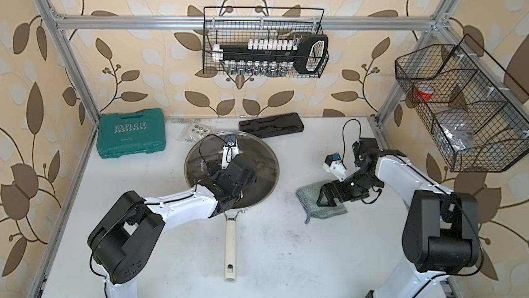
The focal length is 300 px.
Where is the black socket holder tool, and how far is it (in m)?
(305, 54), 0.851 m
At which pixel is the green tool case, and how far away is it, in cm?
(143, 129), 112.5 cm
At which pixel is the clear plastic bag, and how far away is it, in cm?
(460, 135), 73.7 cm
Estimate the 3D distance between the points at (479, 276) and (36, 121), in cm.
131.8
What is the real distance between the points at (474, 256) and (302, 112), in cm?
82.7
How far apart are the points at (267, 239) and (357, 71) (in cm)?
69.1
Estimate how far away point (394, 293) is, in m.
0.597
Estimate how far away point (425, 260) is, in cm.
49.4
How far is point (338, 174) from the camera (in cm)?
86.7
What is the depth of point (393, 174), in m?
0.631
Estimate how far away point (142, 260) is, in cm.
49.2
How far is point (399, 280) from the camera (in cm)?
58.0
